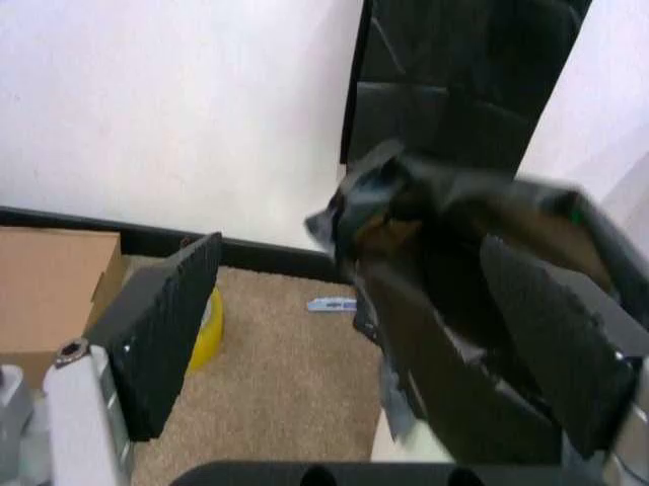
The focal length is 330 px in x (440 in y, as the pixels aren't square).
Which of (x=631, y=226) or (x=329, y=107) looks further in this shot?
(x=631, y=226)

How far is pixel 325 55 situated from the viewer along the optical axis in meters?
0.50

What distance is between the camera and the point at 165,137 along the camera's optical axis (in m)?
0.53

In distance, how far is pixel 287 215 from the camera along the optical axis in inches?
24.47

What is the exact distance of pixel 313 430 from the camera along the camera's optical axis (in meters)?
0.49

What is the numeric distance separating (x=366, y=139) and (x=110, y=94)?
0.40 m

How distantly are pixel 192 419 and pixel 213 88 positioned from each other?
1.213 feet

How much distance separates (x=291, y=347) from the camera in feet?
1.88

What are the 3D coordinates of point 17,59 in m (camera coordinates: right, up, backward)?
(-0.441, 0.204, -0.466)

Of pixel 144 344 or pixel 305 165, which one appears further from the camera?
pixel 305 165

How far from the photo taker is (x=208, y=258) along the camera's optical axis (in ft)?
0.36

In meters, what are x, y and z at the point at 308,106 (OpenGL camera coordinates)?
(-0.025, 0.171, -0.531)

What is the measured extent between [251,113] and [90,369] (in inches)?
19.86

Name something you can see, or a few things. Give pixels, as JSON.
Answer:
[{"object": "garbage bag", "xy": [445, 254]}]

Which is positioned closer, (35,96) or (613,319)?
(613,319)

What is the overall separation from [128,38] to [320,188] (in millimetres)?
340

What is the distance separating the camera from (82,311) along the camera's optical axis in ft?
1.50

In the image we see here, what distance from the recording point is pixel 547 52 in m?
0.47
